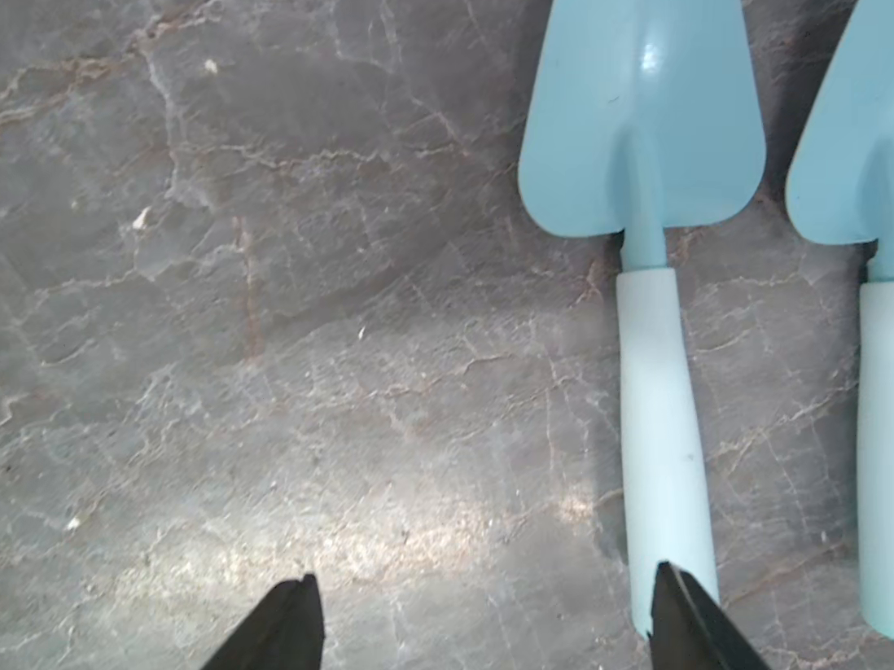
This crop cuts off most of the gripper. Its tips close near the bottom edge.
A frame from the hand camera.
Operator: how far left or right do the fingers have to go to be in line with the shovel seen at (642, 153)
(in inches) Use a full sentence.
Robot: Taken left-right from the claw, the shovel seen at (642, 153) is located 1.9 in right.
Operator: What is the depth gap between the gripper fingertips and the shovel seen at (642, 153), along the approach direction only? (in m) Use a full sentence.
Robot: For the fingertips to be even with the shovel seen at (642, 153), the arm must advance 0.102 m.
